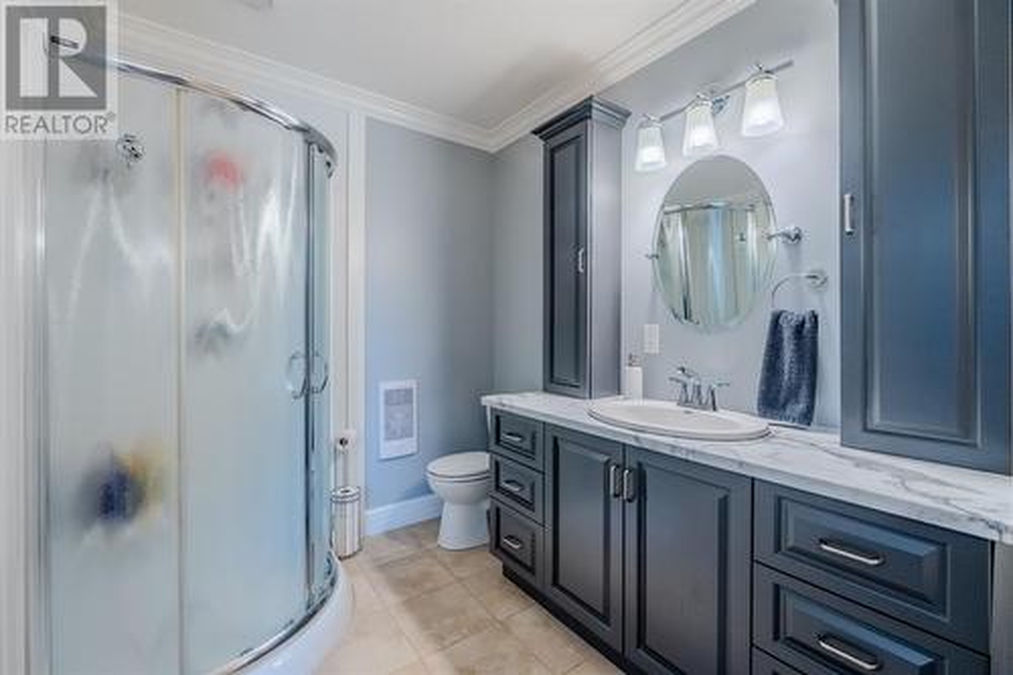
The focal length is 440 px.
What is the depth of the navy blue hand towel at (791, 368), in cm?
153.2
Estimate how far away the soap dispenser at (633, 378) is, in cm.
208.8
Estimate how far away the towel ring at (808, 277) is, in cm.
153.6
